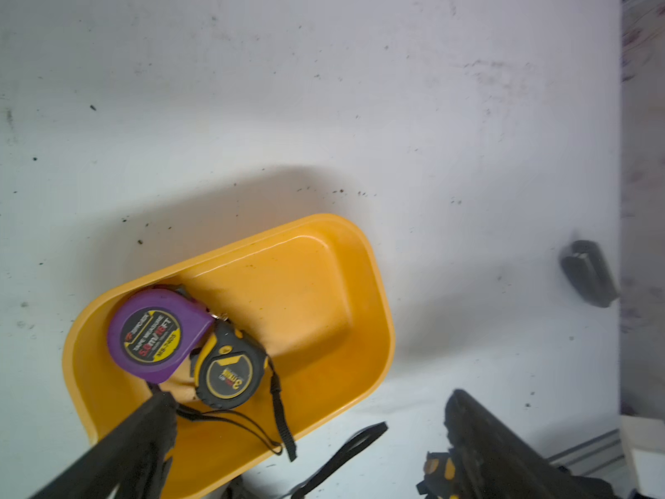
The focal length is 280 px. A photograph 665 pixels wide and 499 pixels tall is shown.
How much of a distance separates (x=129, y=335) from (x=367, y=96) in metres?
0.323

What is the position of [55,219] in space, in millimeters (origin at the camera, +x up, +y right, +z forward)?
(23, -231, 215)

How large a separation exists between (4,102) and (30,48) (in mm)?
46

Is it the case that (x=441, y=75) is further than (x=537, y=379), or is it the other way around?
(x=537, y=379)

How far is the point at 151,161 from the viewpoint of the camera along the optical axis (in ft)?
0.788

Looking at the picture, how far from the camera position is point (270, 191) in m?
0.284

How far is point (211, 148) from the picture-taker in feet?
0.852

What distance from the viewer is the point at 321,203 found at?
1.004 ft

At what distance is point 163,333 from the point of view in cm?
21.9

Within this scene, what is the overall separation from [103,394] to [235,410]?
11.5 cm

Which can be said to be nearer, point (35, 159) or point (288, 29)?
point (35, 159)

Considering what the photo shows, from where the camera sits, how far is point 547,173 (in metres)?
0.443

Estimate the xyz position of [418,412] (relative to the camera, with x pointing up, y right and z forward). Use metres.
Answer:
(-0.194, 0.107, 0.368)

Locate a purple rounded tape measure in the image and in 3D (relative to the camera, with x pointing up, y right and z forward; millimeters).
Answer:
(156, 333), at (-64, -143, 217)

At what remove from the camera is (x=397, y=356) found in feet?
1.157

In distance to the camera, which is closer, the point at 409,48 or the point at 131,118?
the point at 131,118

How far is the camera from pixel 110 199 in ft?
0.753

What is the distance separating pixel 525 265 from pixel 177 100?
487 mm
